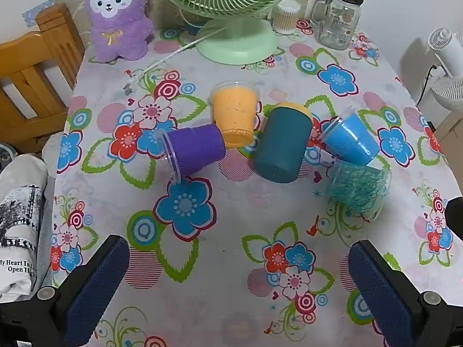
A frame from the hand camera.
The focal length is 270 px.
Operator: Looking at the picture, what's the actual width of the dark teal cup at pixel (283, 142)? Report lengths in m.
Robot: Approx. 0.067 meters
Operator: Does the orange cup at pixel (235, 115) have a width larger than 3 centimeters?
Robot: Yes
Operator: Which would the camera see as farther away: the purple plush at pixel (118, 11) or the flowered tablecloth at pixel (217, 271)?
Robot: The purple plush
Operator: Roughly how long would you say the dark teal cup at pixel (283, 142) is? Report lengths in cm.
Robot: Approx. 11.6 centimeters
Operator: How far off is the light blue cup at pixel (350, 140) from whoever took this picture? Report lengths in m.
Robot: Approx. 0.355 meters
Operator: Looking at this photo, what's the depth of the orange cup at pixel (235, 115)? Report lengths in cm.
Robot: Approx. 36.4 centimeters
